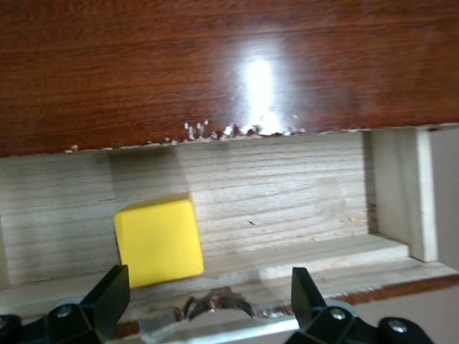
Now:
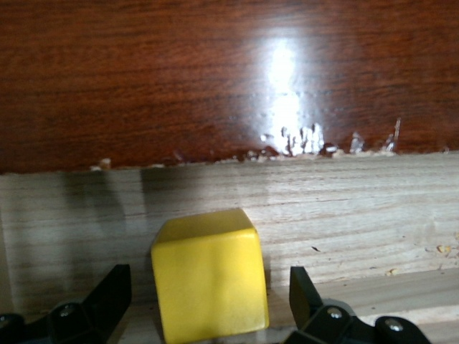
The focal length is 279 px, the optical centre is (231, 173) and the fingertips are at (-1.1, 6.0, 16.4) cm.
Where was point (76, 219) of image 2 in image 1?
[59, 205]
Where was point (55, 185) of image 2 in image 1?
[42, 179]
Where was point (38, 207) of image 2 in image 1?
[28, 197]
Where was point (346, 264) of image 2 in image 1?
[277, 234]
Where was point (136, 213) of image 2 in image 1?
[107, 199]
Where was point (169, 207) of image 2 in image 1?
[133, 193]
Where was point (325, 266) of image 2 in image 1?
[260, 236]
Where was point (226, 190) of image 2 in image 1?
[177, 178]
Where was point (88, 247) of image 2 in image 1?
[69, 227]
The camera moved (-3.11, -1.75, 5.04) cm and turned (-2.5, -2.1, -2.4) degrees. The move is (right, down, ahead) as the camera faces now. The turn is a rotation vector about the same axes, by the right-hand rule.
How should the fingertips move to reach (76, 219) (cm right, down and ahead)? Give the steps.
Same point in image 1: (59, 205)
Lens distortion: small
Without the rotation = (59, 205) rotated by (2.5, 2.1, 2.4) degrees = (72, 185)
Disparity in y = 185 - 219 = -34 px
Pixels from centre = 185 - 173 = 12 px
Depth = (focal length * move down - pixels from centre * move ahead) / disparity = (279 * (-1.75) - 12 * 5.04) / (-34) = (-488.25 - 60.48) / (-34) = -548.73 / (-34) = 16.1 cm
Right of the camera ≈ -9.1 cm
Down from the camera ≈ 2.7 cm
From the fingertips = (right, down, depth) - fingertips = (-9.1, 2.7, 16.1) - (-1.1, 6.0, 16.4) = (-8.0, -3.3, -0.3) cm
Would closing now pinch that exact spot? no
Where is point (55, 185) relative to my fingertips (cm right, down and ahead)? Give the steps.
Same point in image 1: (42, 179)
Lens distortion: small
Without the rotation = (42, 179) rotated by (2.5, 2.1, 2.4) degrees = (57, 159)
Disparity in y = 159 - 185 = -26 px
Pixels from centre = 159 - 173 = -14 px
Depth = (focal length * move down - pixels from centre * move ahead) / disparity = (279 * (-1.75) - (-14) * 5.04) / (-26) = (-488.25 - (-70.56)) / (-26) = -417.69 / (-26) = 16.1 cm
Right of the camera = (x - centre x) * depth / focal length = (55 - 231) * 16.1 / 279 = -10.2 cm
Down from the camera = (y - centre y) * depth / focal length = (185 - 173) * 16.1 / 279 = 0.7 cm
From the fingertips = (right, down, depth) - fingertips = (-10.2, 0.7, 16.1) - (-1.1, 6.0, 16.4) = (-9.1, -5.3, -0.3) cm
Would closing now pinch that exact spot? no
